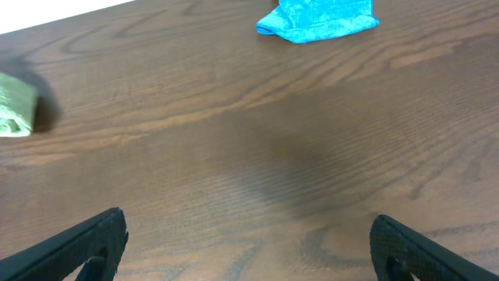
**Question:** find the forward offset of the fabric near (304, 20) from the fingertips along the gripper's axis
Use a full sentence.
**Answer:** The along-axis distance from the fingertips to the fabric near (304, 20) works out to 384 millimeters.

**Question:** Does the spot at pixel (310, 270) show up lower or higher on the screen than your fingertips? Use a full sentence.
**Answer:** The spot at pixel (310, 270) is lower in the picture.

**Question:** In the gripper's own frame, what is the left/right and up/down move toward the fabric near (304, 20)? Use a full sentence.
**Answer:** Aligning the claw with the fabric near (304, 20) in the gripper frame takes 91 millimeters to the right and 77 millimeters up.

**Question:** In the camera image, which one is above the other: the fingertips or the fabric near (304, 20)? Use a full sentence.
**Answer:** The fabric near (304, 20) appears above the fingertips in the camera image.

